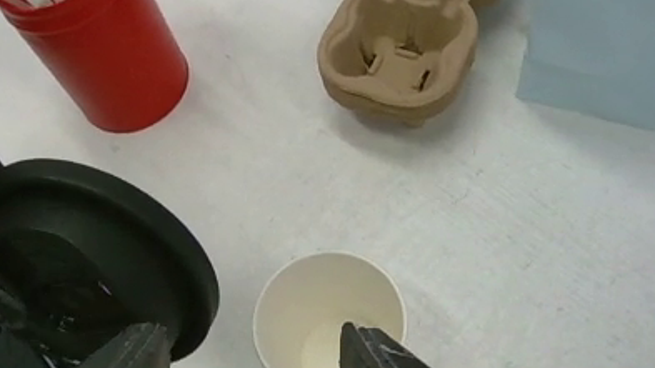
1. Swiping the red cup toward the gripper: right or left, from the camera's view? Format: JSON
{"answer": "right"}
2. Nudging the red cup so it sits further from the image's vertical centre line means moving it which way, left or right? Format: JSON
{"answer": "left"}
